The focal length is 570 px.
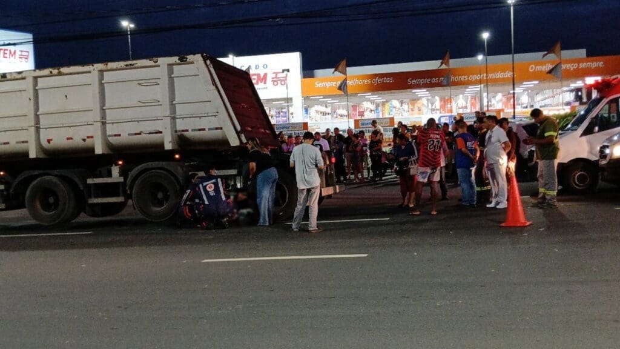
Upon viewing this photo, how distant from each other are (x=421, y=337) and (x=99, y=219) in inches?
416

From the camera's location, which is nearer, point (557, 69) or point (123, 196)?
point (123, 196)

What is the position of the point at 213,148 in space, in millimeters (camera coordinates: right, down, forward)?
(-1907, -520, 11266)

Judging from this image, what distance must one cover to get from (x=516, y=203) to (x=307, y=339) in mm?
5478

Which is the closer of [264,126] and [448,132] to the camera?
[264,126]

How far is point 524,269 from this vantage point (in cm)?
633

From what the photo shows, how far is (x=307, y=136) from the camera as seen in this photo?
9672 mm

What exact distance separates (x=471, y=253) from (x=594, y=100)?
7.07 m

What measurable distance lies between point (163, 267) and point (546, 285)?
15.1 feet

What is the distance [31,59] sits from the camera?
4328cm

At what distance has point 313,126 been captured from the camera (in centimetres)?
3675

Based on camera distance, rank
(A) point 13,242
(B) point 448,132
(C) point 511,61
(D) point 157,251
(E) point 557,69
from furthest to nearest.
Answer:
(C) point 511,61 > (E) point 557,69 > (B) point 448,132 > (A) point 13,242 > (D) point 157,251

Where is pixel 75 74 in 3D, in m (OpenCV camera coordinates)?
(-4.66, -1.98, 11.34)

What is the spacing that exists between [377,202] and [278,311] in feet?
27.7

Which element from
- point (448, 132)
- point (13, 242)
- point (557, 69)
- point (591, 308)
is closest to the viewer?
point (591, 308)

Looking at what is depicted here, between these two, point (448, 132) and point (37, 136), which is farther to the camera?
point (448, 132)

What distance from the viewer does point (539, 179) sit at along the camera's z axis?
436 inches

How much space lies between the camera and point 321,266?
6961mm

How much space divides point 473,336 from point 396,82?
31161 mm

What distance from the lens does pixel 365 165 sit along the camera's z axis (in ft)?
77.4

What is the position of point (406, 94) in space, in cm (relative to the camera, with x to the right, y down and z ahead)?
(636, -529, 3759)

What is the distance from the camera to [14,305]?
593 centimetres

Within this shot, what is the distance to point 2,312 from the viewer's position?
5688 mm
